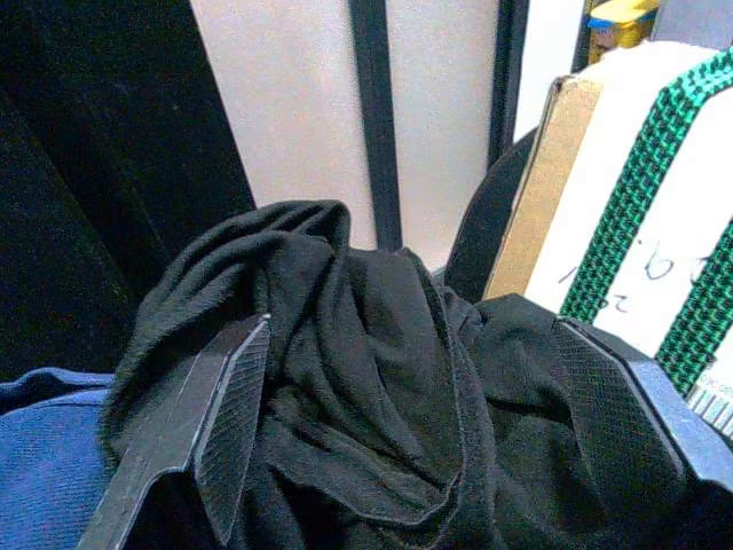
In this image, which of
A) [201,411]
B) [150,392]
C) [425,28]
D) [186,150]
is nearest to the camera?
[201,411]

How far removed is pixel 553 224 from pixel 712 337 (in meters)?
0.063

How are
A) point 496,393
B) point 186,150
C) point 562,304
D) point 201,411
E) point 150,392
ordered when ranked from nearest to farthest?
point 201,411 < point 150,392 < point 496,393 < point 562,304 < point 186,150

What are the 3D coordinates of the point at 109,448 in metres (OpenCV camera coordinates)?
(-0.058, 0.041, 0.104)

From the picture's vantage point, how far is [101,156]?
1.016 feet

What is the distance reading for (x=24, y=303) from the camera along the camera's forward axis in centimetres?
31.7

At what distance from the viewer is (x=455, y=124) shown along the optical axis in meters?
0.859

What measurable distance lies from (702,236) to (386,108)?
2.208ft

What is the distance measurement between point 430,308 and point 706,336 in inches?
3.49

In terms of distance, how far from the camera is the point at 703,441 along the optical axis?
2.67 inches

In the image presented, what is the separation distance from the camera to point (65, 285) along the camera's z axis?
0.330m

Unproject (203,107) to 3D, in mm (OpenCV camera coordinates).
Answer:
(-119, -118, 339)

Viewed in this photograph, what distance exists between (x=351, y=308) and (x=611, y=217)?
97 millimetres

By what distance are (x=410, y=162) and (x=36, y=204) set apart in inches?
25.08

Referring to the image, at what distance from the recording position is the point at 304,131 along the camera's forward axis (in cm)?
70.6

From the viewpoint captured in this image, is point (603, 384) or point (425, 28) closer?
point (603, 384)

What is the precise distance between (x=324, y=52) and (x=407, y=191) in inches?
11.77

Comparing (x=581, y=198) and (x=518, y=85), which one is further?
(x=518, y=85)

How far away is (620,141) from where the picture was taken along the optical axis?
0.156m

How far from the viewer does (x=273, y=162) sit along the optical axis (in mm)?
713

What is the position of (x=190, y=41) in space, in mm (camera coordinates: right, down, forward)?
(-119, -154, 314)

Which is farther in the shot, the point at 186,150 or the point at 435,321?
the point at 186,150

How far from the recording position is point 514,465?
13.4 cm
